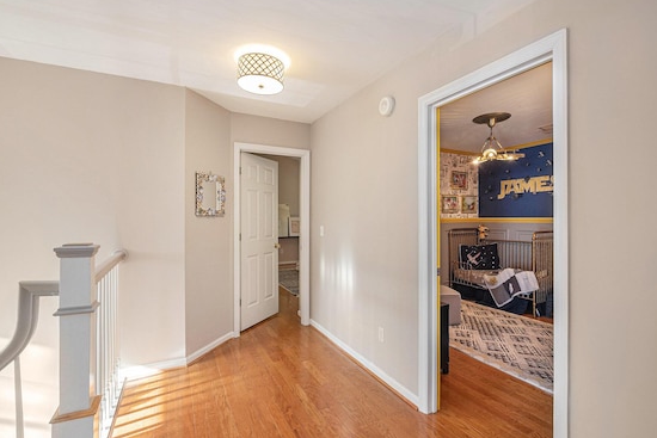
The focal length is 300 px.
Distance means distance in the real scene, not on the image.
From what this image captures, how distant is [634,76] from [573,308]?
95 centimetres

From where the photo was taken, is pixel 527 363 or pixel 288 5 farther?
pixel 527 363

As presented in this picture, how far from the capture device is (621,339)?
117 centimetres

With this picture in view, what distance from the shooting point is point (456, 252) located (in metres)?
5.45

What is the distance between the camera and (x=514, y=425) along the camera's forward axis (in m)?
1.90

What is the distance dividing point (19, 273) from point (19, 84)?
146 cm

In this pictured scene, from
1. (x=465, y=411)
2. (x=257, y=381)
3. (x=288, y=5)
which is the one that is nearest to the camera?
(x=288, y=5)

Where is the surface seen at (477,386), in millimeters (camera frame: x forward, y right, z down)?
(2360, 1168, 1313)

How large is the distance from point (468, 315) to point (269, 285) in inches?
106

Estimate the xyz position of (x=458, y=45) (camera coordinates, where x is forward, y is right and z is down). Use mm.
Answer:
(1866, 800, -1067)

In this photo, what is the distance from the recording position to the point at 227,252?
10.8ft

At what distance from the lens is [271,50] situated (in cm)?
215

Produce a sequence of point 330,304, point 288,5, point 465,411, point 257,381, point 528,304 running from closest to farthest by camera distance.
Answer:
point 288,5 → point 465,411 → point 257,381 → point 330,304 → point 528,304

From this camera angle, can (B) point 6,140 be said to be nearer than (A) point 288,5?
No

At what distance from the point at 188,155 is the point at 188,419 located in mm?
2096

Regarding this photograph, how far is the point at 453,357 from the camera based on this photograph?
2.86 m

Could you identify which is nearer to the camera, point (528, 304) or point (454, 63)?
point (454, 63)

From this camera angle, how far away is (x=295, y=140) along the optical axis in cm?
371

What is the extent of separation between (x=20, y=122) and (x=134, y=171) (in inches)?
32.2

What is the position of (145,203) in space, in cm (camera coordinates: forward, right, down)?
(264, -160, -13)

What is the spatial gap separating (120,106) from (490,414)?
145 inches

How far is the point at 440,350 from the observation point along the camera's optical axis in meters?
2.30

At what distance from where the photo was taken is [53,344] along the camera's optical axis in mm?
2390
